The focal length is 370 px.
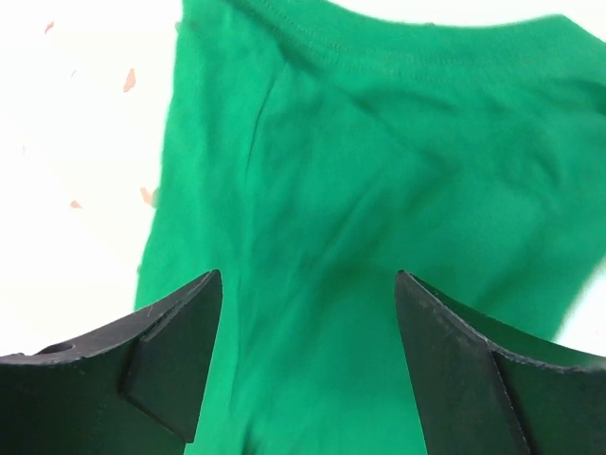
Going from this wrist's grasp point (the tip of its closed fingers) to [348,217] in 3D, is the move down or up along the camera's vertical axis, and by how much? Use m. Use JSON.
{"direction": "up", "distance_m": 0.026}

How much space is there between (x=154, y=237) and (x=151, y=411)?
0.558ft

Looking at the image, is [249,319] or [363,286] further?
[249,319]

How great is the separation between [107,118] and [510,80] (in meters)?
0.230

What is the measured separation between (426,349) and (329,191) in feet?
0.340

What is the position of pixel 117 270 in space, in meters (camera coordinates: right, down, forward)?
(-0.131, 0.025, 0.252)

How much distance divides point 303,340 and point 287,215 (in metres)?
0.071

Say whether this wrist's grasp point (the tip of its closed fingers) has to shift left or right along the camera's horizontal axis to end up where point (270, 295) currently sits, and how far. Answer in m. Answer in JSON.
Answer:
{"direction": "left", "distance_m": 0.021}

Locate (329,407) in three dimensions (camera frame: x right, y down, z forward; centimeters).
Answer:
(1.1, 9.9, 21.2)

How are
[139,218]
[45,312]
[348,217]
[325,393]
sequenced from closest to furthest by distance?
[348,217] < [325,393] < [139,218] < [45,312]

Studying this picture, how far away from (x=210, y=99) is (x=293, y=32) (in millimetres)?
58

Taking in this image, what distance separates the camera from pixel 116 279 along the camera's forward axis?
254 mm

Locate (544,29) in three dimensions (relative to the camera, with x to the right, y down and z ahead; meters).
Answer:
(0.097, -0.084, 0.152)

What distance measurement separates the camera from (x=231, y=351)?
0.747 feet

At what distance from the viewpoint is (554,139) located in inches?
6.14

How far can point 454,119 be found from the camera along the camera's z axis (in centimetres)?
16.7

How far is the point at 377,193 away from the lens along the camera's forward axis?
7.21 inches

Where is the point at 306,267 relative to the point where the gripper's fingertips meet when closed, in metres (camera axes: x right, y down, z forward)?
(-0.001, 0.001, 0.051)

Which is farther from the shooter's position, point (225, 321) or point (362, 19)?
point (225, 321)

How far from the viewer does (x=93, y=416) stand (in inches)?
2.42

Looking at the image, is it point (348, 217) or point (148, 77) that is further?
point (148, 77)

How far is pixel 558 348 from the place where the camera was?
7.3cm

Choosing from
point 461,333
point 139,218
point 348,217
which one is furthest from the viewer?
point 139,218

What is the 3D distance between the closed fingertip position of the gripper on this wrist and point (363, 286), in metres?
0.054

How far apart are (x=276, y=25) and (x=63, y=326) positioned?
26.0 cm

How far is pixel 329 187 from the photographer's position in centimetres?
19.1

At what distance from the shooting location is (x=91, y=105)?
240mm
